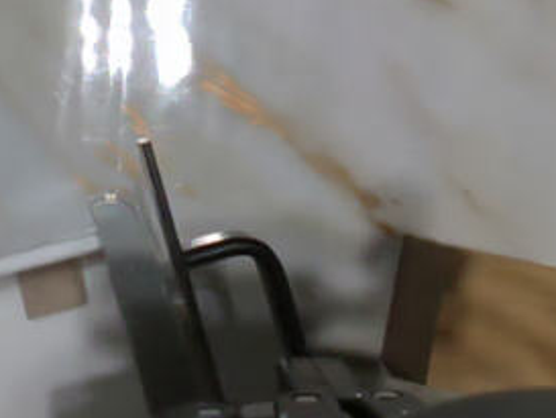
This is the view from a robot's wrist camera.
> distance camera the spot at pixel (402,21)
Estimated at 0.425 metres.
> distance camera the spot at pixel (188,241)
Estimated at 0.416 metres.
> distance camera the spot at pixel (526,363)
Estimated at 0.378 metres.
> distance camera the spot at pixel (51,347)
Estimated at 0.308 metres.
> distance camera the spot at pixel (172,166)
Estimated at 0.414 metres.
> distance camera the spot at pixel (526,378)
Estimated at 0.379 metres.
